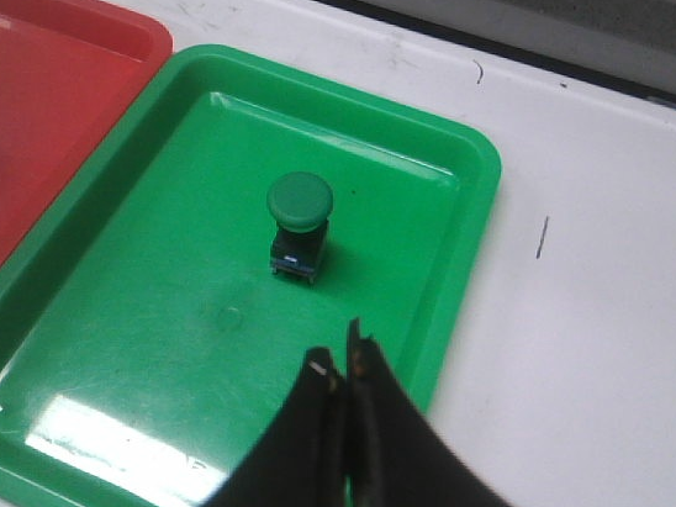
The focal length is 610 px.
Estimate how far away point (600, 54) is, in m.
0.499
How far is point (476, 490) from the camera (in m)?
0.068
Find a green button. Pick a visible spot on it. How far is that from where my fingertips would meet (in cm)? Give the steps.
Where the fingertips would meet: pixel (348, 392), depth: about 11.7 cm
Green button: pixel (300, 196), depth: about 34.0 cm
Forward = object depth - fingertip depth = 34.0 - 11.7 = 22.3 cm
Right of the fingertips: about -2.1 cm
Down from the fingertips: about -4.8 cm
Total distance = sqrt(forward^2 + right^2 + down^2) = sqrt(22.3^2 + (-2.1)^2 + (-4.8)^2) = 22.9 cm
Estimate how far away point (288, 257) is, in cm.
37.5
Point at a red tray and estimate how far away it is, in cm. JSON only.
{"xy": [47, 62], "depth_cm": 48.8}
